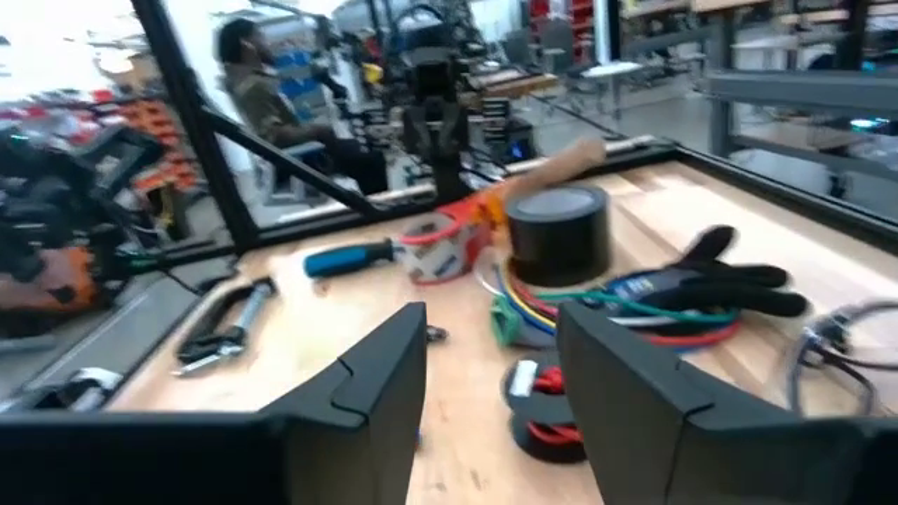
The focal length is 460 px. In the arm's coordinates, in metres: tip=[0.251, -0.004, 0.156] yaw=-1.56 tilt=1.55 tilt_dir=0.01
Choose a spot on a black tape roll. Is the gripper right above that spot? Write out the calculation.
Black tape roll: at (559, 232)
Where the gripper would land: below the picture
Gap right in the picture ≈ 0.075 m
Gap up in the picture ≈ 0.309 m
Picture right, in the arm's axes = (cos(yaw), sin(yaw)) = (cos(-1.56), sin(-1.56)) = (0.011, -1.000)
Picture up, in the arm's axes = (-sin(yaw), cos(yaw)) = (1.000, 0.011)
Move = gap right × picture right + gap up × picture up = 0.075 × (0.011, -1.000) + 0.309 × (1.000, 0.011) = (0.310, -0.072) m
Goal = tip + move = (0.251, -0.004) + (0.310, -0.072) = (0.561, -0.076) m
Length of the move = √(0.310² + (-0.072)²) = 0.318 m
Lined up (within 0.02 m)? 0.318 ≥ 0.02, so no
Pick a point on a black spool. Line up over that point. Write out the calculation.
Black spool: at (540, 408)
Where the gripper would land: below the picture
Gap right in the picture ≈ 0.018 m
Gap up in the picture ≈ 0.121 m
Picture right, in the arm's axes = (cos(yaw), sin(yaw)) = (cos(-1.56), sin(-1.56)) = (0.011, -1.000)
Picture up, in the arm's axes = (-sin(yaw), cos(yaw)) = (1.000, 0.011)
Move = gap right × picture right + gap up × picture up = 0.018 × (0.011, -1.000) + 0.121 × (1.000, 0.011) = (0.121, -0.017) m
Goal = tip + move = (0.251, -0.004) + (0.121, -0.017) = (0.372, -0.021) m
Length of the move = √(0.121² + (-0.017)²) = 0.122 m
Already lined up (within 0.02 m)? 0.122 ≥ 0.02, so no
